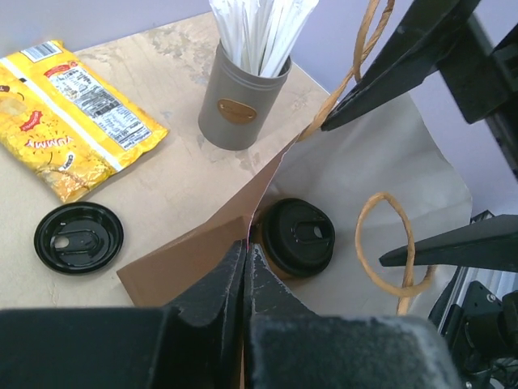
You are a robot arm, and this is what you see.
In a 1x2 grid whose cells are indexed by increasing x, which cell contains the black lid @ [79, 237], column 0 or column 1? column 0
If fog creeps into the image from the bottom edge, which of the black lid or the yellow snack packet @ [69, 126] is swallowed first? the black lid
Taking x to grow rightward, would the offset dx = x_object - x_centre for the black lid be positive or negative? negative
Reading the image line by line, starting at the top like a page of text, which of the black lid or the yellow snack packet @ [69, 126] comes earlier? the yellow snack packet
